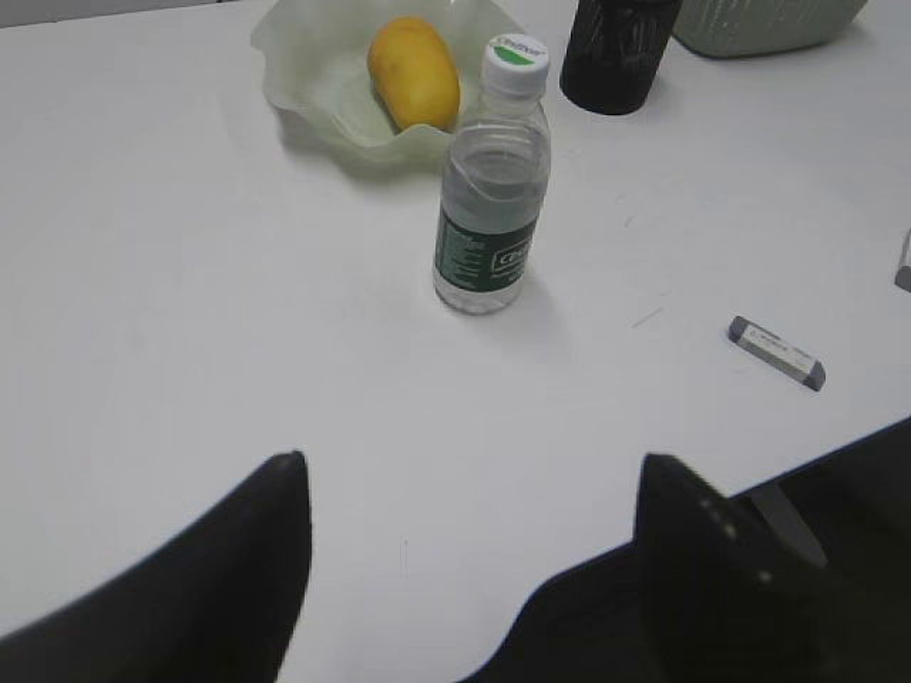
Q1. For my lab report, what is the width of the bottle cap?
A: 2.9cm
B: 8.4cm
C: 5.0cm
A1. A

Q2. For the bottle cap and the eraser seen at 745,333, which is farther from the camera?
A: the bottle cap
B: the eraser
A2. B

Q3. What's the range from the camera to the mango?
A: 51.3cm
B: 35.1cm
A3. A

